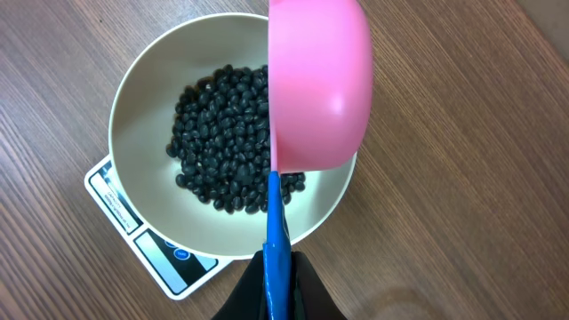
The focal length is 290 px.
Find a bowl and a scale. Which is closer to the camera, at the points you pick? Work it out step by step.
Bowl: at (218, 40), depth ≈ 22.1 cm
Scale: at (180, 270), depth ≈ 26.9 cm
Depths: 22.1 < 26.9
Closer to the camera: bowl
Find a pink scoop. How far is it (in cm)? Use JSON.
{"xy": [321, 56], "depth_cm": 10.4}
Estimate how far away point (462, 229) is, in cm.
29.6
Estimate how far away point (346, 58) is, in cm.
10.5
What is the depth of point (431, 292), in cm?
29.2
